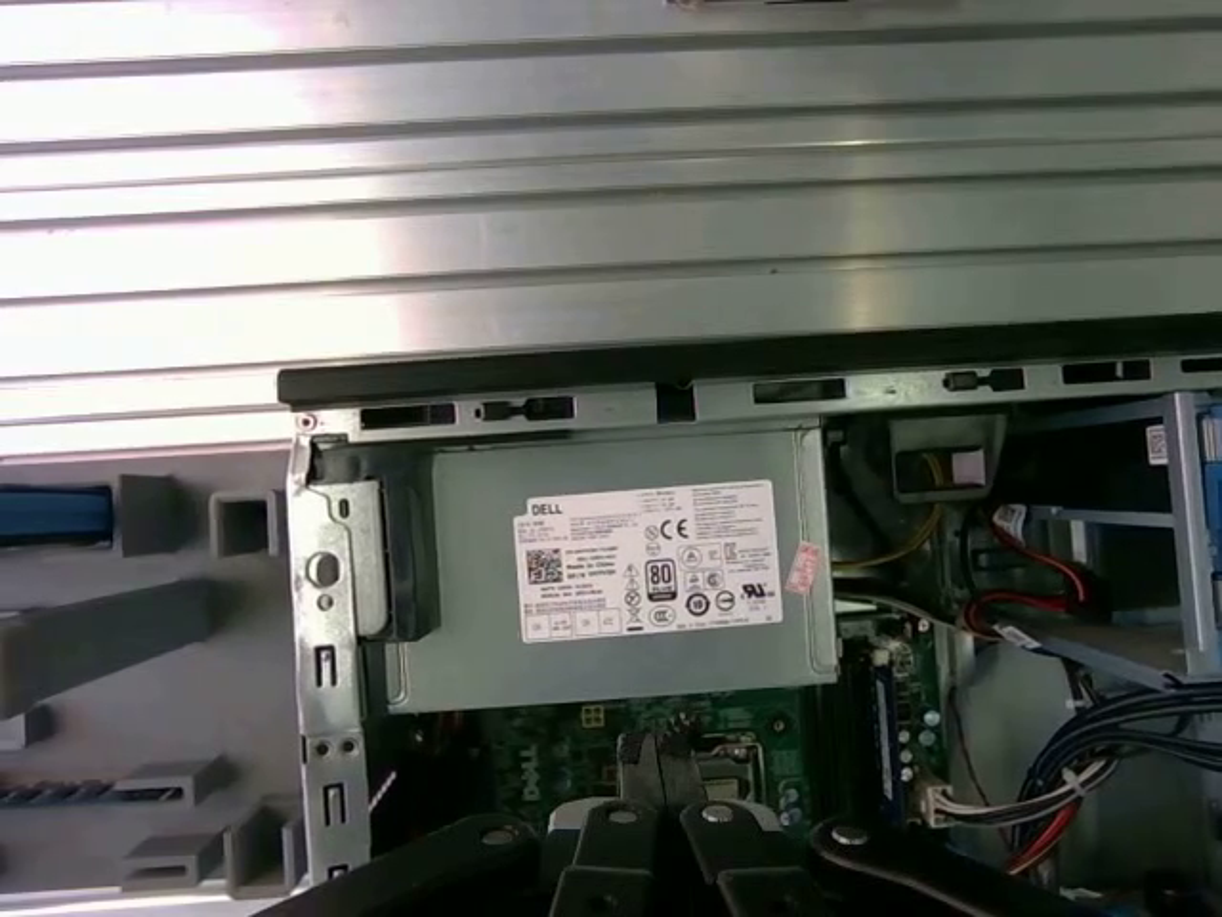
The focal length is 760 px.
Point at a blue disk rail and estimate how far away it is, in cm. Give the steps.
Location: (48, 514)
Edges: (57, 488), (57, 543)
Size in pixels = 543 - 488 = 55 px
Physical size ≈ 2.3 cm
Distance = focal length · physical size / size in pixels = 760 · 2.3 / 55 = 31.8 cm
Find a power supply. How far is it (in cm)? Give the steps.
Location: (631, 564)
Edges: (438, 580), (825, 552)
Size in pixels = √((825 - 438)² + (580 - 552)²) = 388 px
Physical size ≈ 11.4 cm
Distance = focal length · physical size / size in pixels = 760 · 11.4 / 388 = 22.3 cm
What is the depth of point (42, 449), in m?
0.375
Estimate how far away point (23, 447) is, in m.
0.375
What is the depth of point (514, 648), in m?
0.221
